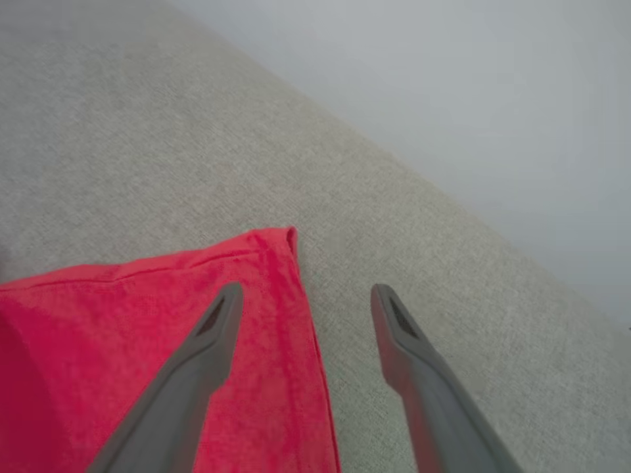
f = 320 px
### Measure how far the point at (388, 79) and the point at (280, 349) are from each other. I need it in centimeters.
34.5 centimeters

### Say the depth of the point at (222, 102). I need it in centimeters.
24.1 centimeters

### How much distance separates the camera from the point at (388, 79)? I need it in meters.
0.388 meters

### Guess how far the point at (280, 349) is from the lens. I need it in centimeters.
15.9 centimeters

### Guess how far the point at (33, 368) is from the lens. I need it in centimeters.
13.3 centimeters

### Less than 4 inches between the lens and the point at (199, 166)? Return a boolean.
False

